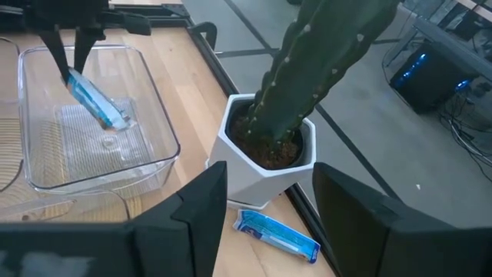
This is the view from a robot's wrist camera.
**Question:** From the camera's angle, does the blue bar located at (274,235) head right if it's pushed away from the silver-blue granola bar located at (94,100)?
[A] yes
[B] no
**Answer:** A

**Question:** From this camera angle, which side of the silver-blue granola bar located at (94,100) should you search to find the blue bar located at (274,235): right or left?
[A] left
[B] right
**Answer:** B

